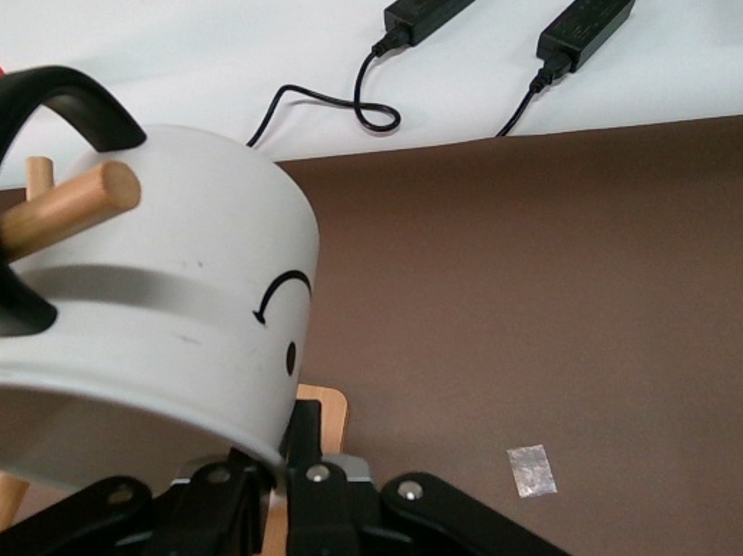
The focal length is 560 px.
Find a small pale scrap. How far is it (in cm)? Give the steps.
Position in the image: (528, 472)
Endpoints: (514, 476), (550, 466)
Apparent size = √((550 − 514)² + (476 − 466)²) = 37 px
Real size ≈ 2.4 cm
Distance from the camera = focal length × real size / apparent size = 560 × 2.4 / 37 = 36.3 cm
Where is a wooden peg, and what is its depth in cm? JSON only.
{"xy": [71, 212], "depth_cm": 9.5}
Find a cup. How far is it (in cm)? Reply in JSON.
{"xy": [172, 290], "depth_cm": 11.8}
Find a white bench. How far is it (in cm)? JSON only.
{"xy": [286, 19], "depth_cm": 66.3}
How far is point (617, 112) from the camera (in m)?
0.519
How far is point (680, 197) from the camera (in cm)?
45.2
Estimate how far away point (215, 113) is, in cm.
59.2
